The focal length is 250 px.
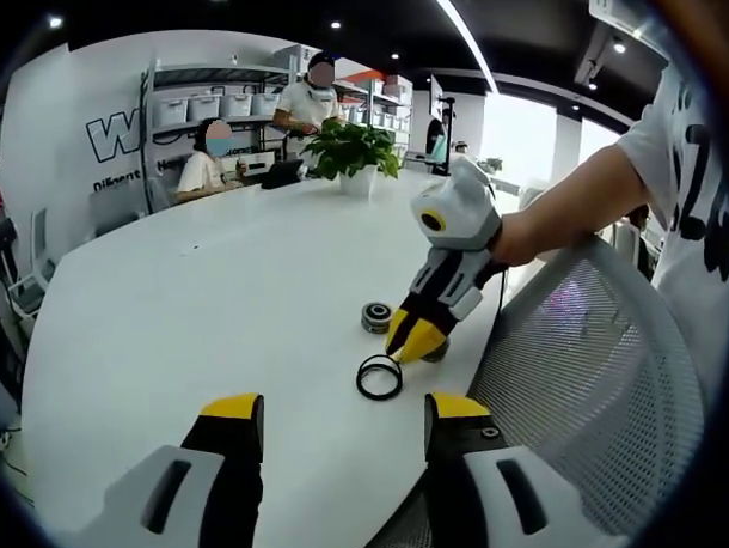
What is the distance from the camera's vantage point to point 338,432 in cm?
19.0

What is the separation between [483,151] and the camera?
4.211m

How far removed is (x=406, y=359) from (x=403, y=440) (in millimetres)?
78

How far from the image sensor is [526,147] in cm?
370.2

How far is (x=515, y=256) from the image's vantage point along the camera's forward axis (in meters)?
0.234

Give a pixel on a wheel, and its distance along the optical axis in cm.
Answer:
(378, 317), 30.5 cm

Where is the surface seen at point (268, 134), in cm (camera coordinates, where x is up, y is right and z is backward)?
(171.7, -115.9, -260.6)

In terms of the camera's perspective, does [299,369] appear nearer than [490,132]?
Yes

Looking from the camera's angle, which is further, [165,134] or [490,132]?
[490,132]

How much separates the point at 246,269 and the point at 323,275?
0.144 meters

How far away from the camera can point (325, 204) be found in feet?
2.747

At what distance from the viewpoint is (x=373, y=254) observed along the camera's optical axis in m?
0.506

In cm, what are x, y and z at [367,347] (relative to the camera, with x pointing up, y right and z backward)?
(-8.5, 0.4, -28.6)

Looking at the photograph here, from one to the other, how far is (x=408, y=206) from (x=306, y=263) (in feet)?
1.741

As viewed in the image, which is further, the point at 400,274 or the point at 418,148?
the point at 418,148

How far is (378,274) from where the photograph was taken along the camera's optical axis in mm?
436

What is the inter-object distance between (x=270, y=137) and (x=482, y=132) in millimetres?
3959

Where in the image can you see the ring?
(380,376)

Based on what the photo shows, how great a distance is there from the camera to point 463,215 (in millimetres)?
210
